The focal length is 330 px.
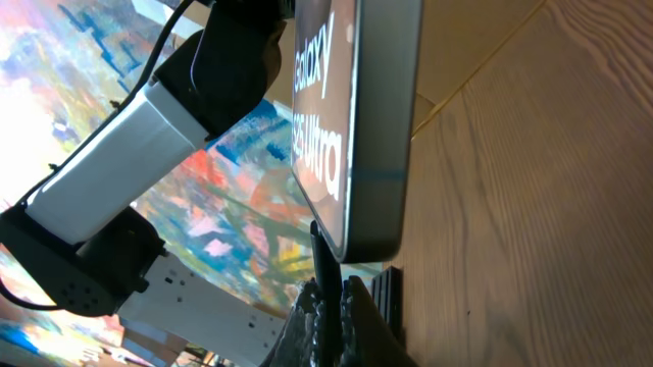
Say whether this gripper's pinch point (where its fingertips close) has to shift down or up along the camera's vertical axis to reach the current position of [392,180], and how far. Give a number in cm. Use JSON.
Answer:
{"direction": "up", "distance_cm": 3.5}

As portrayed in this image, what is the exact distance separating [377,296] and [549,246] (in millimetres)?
298

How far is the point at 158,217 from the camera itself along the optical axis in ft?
4.282

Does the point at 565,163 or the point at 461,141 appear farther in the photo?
the point at 461,141

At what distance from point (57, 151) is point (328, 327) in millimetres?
1387

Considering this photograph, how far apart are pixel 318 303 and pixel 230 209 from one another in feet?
3.776

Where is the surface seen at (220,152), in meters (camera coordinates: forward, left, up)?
(1.001, 0.310, 0.089)

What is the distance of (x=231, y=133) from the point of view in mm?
939

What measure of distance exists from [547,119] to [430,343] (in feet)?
1.087

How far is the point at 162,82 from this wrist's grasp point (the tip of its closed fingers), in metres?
0.202

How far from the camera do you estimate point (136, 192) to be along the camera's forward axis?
27.3 cm

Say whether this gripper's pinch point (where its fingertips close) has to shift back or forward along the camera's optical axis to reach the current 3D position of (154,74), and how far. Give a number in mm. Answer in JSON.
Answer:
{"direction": "forward", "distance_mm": 132}

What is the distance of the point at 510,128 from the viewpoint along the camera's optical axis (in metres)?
0.489

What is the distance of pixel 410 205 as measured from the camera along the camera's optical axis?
2.164 ft

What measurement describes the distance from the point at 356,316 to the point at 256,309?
356 millimetres

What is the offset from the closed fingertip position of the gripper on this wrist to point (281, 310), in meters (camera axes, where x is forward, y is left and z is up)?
(1.525, 0.207, -0.596)

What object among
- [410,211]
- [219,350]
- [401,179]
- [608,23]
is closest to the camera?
[401,179]

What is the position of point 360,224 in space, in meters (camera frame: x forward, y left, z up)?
(0.045, -0.005, -0.006)

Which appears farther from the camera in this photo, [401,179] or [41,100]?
[41,100]

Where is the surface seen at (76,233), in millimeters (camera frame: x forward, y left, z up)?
(292, 220, -46)

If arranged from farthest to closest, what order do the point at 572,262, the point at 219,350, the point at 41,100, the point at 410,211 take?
the point at 41,100 → the point at 410,211 → the point at 219,350 → the point at 572,262

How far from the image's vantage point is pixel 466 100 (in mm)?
653

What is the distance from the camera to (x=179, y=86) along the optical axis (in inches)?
8.96

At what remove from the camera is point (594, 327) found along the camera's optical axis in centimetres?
27.2

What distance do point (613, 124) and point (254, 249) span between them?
1.180 meters

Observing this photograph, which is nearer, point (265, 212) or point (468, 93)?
point (468, 93)

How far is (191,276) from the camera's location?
36.5 centimetres
